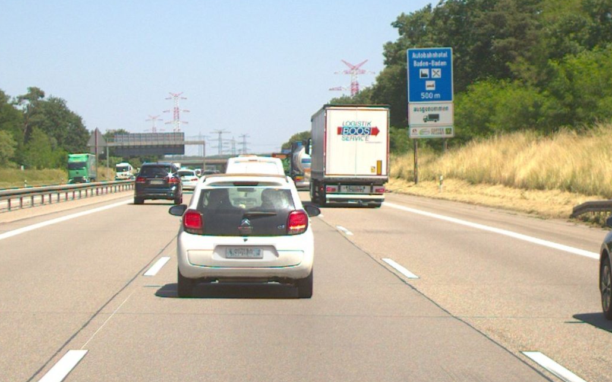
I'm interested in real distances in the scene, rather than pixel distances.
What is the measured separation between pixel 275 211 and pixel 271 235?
29 centimetres

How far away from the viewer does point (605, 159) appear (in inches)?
3053

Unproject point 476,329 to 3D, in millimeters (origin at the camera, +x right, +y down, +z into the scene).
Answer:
(1637, 1328, 19615)

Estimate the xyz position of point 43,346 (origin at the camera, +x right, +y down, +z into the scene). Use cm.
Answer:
(-224, 132, 1729)

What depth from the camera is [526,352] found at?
17.3 meters

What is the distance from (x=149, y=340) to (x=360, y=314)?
3691 millimetres

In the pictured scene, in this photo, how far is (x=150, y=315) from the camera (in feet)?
68.7

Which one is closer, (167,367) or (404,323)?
(167,367)

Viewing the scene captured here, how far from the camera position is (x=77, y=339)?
18.1 metres

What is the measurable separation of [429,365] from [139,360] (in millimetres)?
2305

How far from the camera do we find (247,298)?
23.9 meters

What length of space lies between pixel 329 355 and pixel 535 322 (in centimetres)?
454

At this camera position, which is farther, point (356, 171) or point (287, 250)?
point (356, 171)

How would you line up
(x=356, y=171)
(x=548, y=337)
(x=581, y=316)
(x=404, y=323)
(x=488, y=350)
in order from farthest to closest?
1. (x=356, y=171)
2. (x=581, y=316)
3. (x=404, y=323)
4. (x=548, y=337)
5. (x=488, y=350)

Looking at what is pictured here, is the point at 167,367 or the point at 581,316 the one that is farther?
the point at 581,316

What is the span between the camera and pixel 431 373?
15362 mm

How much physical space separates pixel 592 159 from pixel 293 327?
59219 millimetres

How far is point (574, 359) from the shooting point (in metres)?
16.8

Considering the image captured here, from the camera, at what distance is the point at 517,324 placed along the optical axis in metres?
20.6

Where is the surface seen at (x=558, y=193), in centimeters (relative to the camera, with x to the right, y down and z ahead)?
(976, 9, 7889)

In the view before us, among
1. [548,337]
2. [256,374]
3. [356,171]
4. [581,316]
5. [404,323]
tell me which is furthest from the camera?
[356,171]

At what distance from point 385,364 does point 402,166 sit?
2491 inches

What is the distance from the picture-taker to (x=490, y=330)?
772 inches
